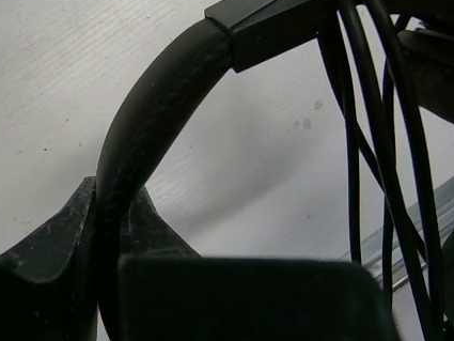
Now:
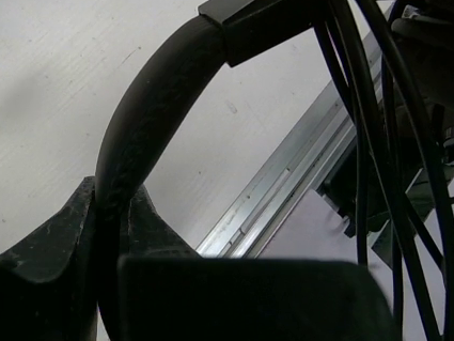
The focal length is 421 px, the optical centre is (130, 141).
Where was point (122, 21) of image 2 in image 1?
hidden
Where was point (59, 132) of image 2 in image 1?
hidden
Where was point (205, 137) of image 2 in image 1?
[328, 178]
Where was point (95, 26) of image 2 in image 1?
hidden
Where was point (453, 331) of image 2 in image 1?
moved
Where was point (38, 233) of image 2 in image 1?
on the gripper
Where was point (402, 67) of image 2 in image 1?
on the gripper
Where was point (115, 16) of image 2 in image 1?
hidden
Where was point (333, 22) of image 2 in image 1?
on the gripper
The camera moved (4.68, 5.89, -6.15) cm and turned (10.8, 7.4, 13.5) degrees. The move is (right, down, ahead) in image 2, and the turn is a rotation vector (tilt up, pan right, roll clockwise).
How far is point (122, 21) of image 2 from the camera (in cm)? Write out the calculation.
In image 1: hidden, so can't triangulate
Depth: about 37.0 cm
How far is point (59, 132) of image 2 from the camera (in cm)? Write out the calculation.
In image 1: hidden, so can't triangulate
Depth: about 34.5 cm
